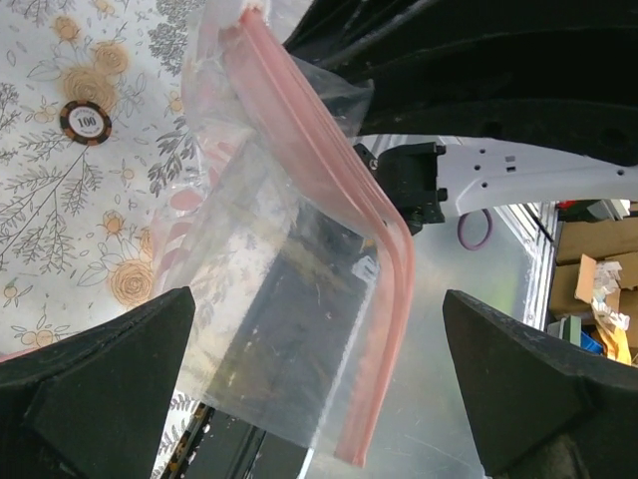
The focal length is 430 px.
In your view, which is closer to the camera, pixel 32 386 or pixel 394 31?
pixel 32 386

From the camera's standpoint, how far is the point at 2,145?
32.6 cm

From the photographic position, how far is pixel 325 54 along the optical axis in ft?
0.444

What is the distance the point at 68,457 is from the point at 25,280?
0.299 m

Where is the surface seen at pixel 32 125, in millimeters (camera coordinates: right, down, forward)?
(-229, -91, 341)

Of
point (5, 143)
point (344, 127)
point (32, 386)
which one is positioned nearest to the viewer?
point (32, 386)

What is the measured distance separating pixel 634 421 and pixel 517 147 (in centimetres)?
38.7

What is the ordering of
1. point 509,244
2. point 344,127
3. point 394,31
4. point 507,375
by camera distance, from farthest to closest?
point 509,244 → point 344,127 → point 394,31 → point 507,375

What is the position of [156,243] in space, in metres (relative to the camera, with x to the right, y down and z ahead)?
(-0.148, 0.004, 0.389)

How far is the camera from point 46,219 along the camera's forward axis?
1.104ft

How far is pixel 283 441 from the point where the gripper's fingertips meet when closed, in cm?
33.9

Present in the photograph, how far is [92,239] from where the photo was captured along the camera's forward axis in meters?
0.355

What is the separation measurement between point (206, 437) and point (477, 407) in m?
0.333

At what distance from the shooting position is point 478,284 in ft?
2.366

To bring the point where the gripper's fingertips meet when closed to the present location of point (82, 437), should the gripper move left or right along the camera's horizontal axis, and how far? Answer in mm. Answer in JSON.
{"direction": "left", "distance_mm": 45}

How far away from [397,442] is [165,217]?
39.6 centimetres

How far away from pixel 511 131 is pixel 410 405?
507 mm

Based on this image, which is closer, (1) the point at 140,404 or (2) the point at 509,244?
(1) the point at 140,404

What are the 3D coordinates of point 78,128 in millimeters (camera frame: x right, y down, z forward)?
(-204, -94, 363)

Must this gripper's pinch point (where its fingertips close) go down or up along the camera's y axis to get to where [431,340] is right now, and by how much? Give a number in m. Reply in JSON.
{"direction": "down", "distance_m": 0.126}

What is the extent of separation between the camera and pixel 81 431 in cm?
8.2

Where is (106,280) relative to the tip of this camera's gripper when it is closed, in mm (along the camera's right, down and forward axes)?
(-176, 14, 207)

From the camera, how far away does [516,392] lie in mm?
93

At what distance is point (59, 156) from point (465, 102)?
0.339 meters

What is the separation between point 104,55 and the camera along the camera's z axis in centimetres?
38.8

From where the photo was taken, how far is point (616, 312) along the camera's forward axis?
2711 mm

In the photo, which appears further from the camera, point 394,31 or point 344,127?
point 344,127
